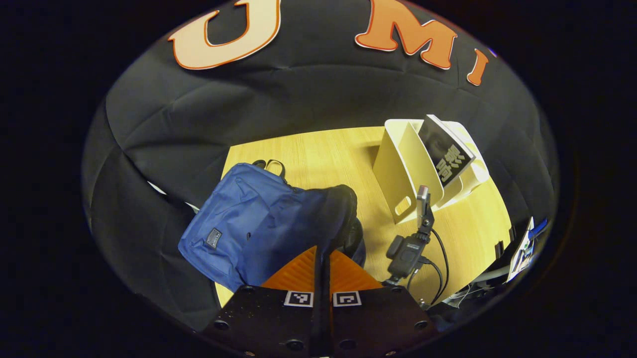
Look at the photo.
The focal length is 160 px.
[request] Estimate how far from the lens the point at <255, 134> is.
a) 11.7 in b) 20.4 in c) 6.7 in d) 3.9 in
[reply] b) 20.4 in
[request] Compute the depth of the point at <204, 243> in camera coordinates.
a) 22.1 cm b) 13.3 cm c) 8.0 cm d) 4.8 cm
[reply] a) 22.1 cm
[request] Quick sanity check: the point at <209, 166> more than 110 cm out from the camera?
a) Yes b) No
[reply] b) No
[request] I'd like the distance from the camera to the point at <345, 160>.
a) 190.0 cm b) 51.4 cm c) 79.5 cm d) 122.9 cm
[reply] b) 51.4 cm
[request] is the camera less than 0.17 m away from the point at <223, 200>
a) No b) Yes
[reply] a) No
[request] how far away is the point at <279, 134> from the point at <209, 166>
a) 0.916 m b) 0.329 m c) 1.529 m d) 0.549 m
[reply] b) 0.329 m
